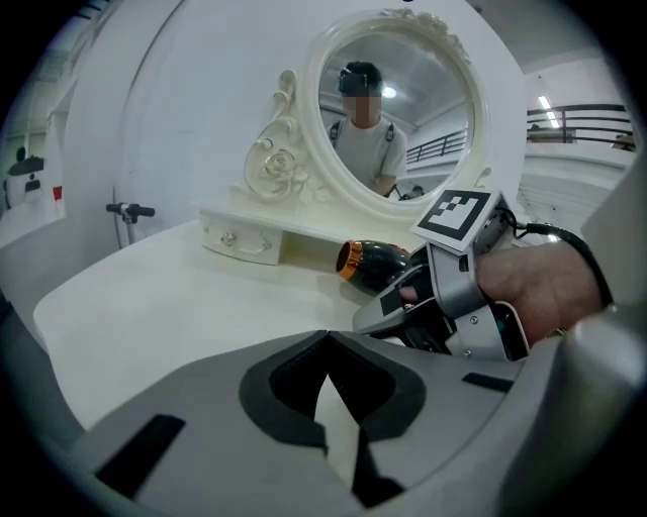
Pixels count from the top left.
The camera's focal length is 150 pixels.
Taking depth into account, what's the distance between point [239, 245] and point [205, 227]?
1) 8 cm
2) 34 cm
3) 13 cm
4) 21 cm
1
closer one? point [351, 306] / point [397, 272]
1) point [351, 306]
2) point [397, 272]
2
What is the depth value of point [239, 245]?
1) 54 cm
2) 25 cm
2
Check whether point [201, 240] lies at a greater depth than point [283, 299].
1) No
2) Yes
2
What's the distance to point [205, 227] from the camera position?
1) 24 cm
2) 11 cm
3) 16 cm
1
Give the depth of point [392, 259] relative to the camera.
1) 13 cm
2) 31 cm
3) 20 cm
3
